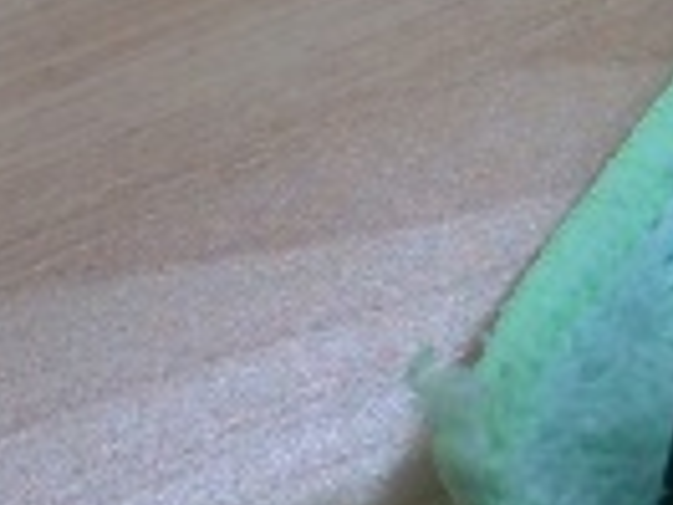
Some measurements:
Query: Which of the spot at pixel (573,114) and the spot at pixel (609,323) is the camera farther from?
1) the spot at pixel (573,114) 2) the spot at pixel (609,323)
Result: 1)
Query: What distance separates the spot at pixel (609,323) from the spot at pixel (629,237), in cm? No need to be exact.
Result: 1 centimeter
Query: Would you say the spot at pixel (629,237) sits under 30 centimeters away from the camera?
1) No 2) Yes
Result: 2)
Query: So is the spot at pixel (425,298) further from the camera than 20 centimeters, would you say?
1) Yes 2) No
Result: 2)
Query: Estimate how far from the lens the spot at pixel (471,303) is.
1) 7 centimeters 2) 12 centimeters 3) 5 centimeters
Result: 2)
